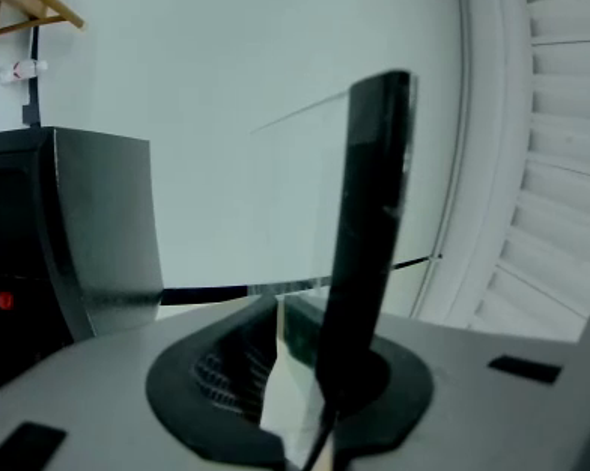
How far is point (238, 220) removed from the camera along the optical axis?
921mm

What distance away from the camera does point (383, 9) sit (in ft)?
2.210

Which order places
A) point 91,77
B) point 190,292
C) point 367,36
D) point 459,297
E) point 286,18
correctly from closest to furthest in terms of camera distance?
1. point 91,77
2. point 286,18
3. point 367,36
4. point 190,292
5. point 459,297

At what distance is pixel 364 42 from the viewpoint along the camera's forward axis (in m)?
0.729

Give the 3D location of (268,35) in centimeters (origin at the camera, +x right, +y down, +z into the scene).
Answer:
(-9.1, -71.3, 61.3)

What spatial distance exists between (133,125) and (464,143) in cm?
172.0

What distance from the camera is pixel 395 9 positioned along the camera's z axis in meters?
0.686

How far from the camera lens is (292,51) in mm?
670

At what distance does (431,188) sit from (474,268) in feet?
2.287

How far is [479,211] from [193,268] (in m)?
1.628

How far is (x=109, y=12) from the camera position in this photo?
0.387 m

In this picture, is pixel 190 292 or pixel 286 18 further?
pixel 190 292

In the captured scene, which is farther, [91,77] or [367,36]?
[367,36]

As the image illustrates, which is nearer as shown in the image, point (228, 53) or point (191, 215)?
point (228, 53)

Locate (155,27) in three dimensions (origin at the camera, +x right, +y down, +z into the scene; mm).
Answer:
(-472, -668, 477)

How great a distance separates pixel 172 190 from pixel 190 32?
0.582 metres

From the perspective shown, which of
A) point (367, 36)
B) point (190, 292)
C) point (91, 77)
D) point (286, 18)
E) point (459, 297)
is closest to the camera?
point (91, 77)

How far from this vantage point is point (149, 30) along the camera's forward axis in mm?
475

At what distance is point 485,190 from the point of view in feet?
3.785

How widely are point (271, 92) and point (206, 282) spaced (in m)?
0.855

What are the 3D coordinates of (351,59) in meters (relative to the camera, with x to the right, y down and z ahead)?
(0.248, -0.717, 0.749)

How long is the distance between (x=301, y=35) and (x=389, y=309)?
1722mm

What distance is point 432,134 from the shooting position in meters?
1.071
